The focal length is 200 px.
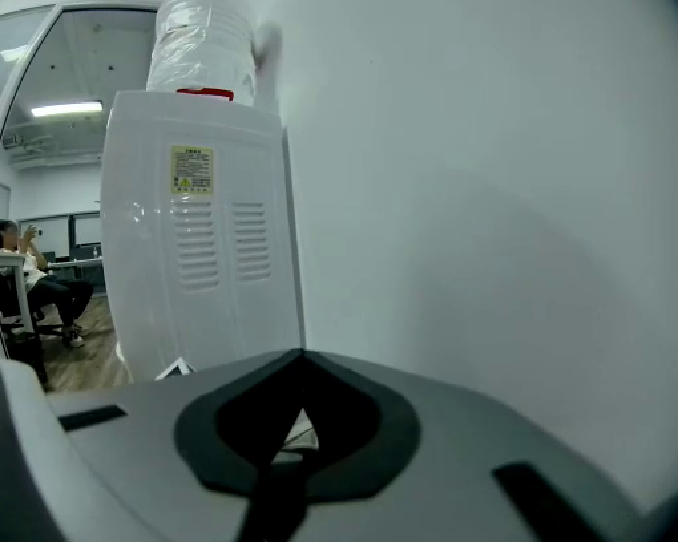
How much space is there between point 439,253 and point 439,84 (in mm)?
153

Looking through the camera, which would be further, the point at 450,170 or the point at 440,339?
the point at 440,339

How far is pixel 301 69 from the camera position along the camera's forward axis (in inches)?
9.34

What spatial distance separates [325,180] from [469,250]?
192 mm

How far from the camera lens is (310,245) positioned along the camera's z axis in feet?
0.971

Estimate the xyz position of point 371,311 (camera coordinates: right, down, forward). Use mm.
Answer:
(38, 48, 235)

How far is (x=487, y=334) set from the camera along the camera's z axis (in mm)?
150

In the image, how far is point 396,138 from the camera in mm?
172

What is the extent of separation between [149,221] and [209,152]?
0.415ft

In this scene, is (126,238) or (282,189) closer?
(126,238)

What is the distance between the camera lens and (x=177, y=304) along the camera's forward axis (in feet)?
0.702

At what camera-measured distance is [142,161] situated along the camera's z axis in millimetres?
158

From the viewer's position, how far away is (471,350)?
0.161 metres

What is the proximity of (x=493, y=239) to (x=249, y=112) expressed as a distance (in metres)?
0.368

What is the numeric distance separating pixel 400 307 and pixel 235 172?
285 mm

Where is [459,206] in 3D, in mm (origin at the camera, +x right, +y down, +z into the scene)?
(100, -51, 150)

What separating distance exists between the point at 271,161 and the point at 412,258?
0.265 metres

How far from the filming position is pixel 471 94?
116 millimetres

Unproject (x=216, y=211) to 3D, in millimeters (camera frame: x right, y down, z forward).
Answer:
(-169, -81, 238)

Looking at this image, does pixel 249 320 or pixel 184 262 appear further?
pixel 249 320

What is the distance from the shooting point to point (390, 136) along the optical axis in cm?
17.6
